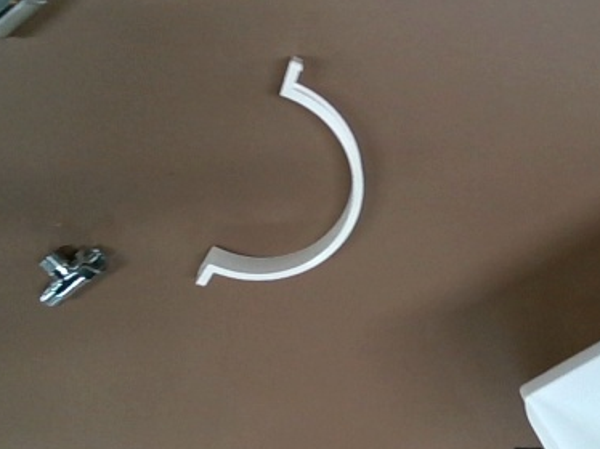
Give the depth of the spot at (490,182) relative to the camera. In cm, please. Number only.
48.3
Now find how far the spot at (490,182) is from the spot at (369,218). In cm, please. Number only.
10.1
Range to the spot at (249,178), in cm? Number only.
48.8
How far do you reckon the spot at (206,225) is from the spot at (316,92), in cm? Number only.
13.9
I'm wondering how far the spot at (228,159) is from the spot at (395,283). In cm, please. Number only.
17.3
